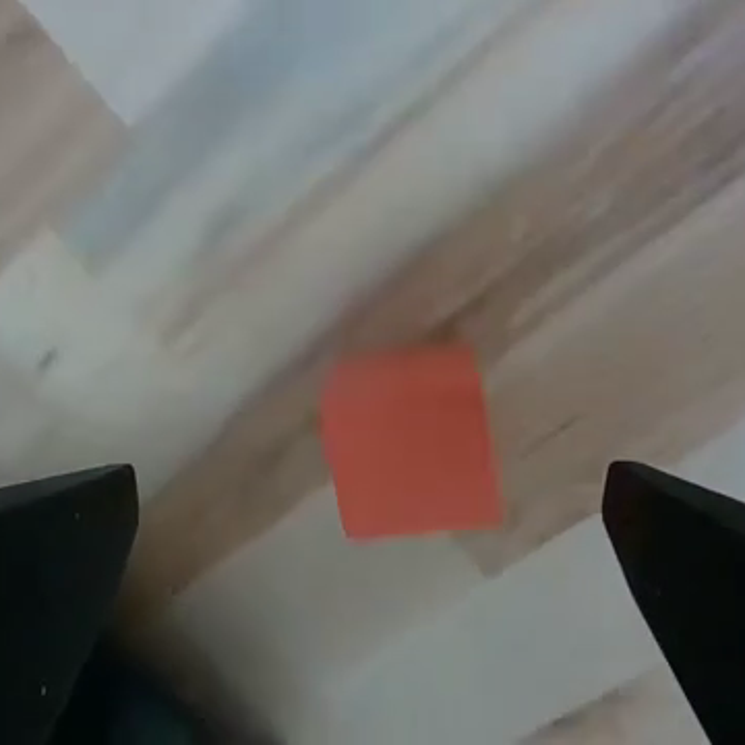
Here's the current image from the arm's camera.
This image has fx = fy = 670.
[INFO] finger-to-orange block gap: 0.8 inches.
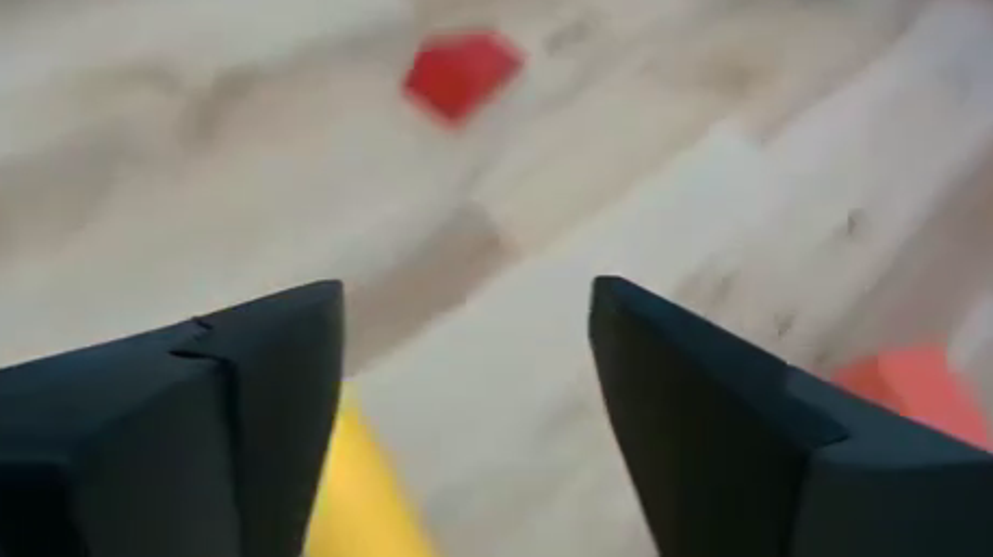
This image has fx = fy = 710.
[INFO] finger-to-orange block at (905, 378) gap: 8.2 inches.
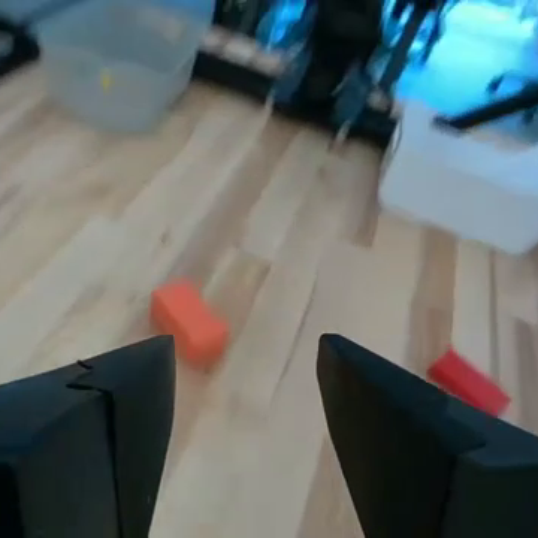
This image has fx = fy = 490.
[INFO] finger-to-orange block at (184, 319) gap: 10.1 inches.
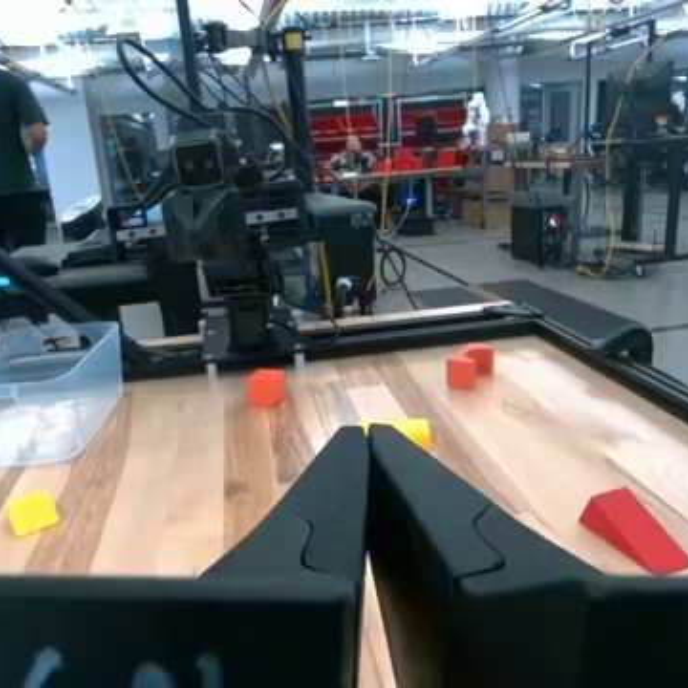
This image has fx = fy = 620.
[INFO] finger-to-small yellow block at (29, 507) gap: 17.0 inches.
